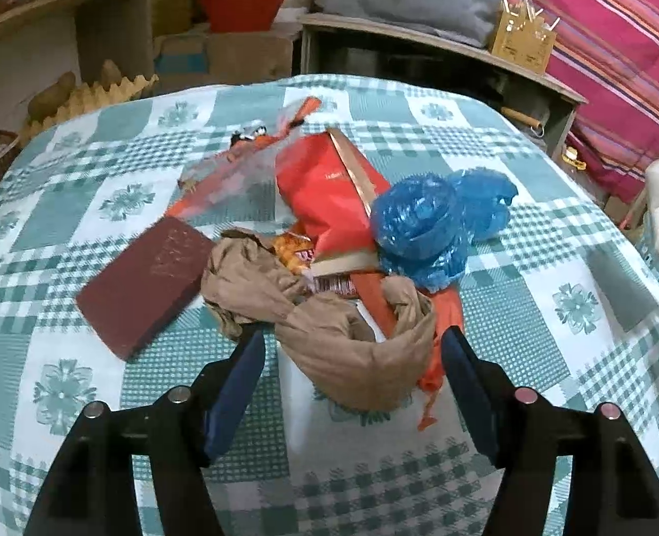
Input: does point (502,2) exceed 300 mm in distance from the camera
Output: Yes.
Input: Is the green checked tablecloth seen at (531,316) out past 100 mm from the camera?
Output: Yes.
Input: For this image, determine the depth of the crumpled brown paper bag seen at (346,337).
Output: 114 mm.
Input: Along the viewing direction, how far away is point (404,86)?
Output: 381 mm.
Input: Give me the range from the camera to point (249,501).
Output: 99 mm.
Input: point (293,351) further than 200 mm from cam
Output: No.
